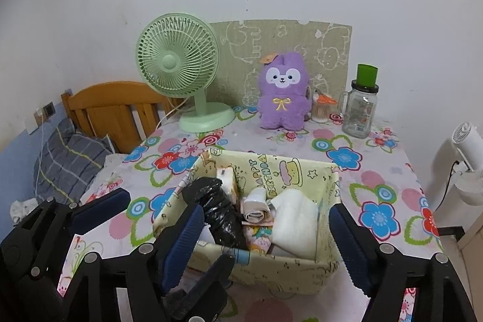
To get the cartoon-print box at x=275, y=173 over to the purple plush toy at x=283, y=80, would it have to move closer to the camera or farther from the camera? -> farther
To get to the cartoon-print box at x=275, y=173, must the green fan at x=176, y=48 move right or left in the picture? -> right
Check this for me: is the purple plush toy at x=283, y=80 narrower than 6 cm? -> no
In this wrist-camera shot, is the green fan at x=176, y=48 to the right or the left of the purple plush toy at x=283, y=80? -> left
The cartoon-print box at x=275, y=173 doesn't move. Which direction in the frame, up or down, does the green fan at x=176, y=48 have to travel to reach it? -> down
